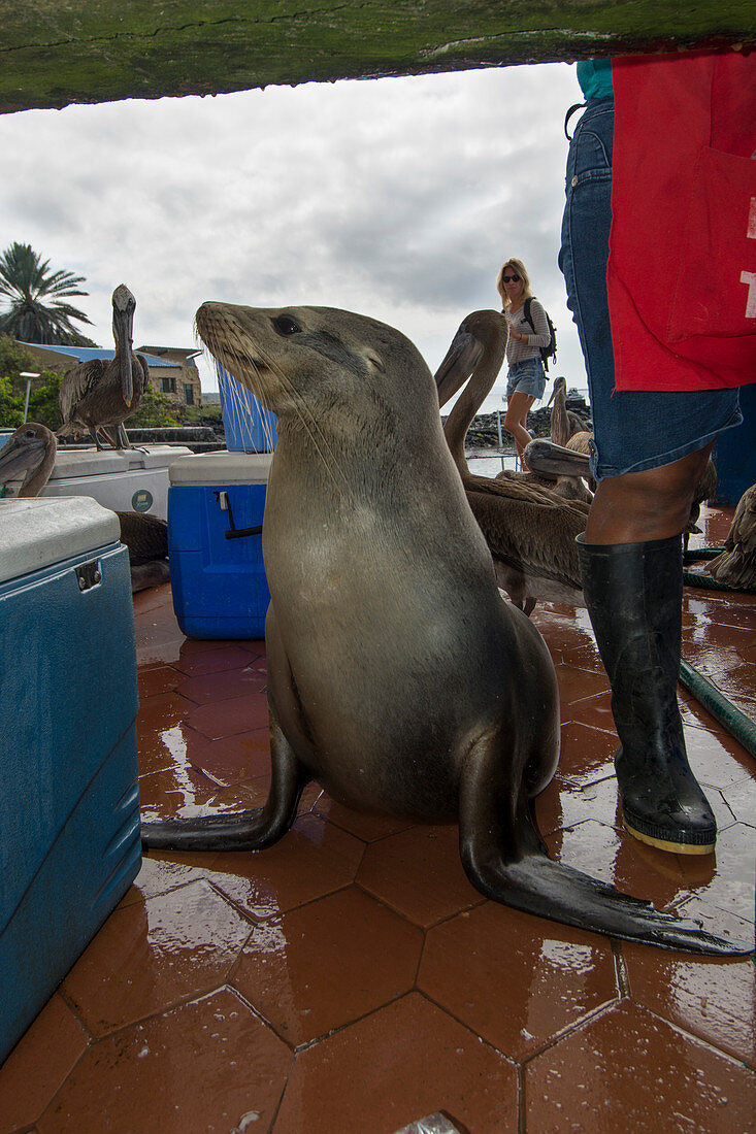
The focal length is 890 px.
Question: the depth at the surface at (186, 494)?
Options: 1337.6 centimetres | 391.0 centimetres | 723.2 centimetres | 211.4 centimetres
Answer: 211.4 centimetres

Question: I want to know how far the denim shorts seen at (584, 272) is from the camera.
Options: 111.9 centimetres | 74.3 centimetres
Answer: 111.9 centimetres

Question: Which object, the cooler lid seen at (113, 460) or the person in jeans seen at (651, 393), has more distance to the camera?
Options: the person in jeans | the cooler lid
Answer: the cooler lid

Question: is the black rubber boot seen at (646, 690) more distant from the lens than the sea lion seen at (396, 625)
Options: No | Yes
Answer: Yes

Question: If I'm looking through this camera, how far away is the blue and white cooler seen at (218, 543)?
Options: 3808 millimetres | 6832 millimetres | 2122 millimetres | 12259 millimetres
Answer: 2122 millimetres

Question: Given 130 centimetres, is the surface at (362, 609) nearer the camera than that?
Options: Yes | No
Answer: Yes

